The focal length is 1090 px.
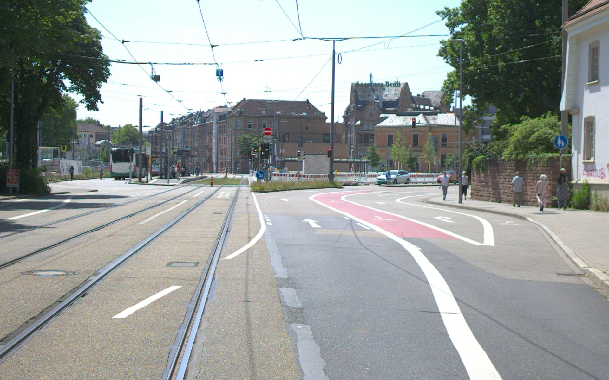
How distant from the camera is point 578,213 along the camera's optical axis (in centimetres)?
4139

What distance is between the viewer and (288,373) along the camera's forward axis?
26.3 feet

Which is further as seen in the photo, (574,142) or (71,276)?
(574,142)

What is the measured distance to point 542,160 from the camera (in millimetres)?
50751

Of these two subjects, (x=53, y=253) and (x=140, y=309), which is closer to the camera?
(x=140, y=309)

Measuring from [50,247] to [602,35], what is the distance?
106ft

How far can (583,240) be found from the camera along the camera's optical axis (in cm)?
2779

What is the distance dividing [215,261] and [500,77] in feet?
149

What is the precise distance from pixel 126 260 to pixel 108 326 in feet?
22.3

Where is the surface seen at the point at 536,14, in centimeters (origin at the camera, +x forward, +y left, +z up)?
(5879, -1267, 926)

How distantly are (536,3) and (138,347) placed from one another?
5363 centimetres

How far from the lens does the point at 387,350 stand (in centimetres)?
961

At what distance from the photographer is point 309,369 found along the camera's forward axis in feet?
27.2

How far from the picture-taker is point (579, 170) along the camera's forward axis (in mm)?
47979

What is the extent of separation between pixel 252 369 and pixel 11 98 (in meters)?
52.7

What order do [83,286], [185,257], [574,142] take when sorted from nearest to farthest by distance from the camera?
[83,286] < [185,257] < [574,142]

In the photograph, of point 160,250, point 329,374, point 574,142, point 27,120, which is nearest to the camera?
point 329,374

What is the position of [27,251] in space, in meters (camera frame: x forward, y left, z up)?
(17.89, 4.53, -1.07)

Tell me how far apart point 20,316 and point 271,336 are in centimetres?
254

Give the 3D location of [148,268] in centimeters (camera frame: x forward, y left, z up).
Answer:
(1550, 219, -116)

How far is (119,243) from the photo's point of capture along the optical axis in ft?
65.9

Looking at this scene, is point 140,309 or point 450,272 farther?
point 450,272

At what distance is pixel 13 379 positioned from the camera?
753cm
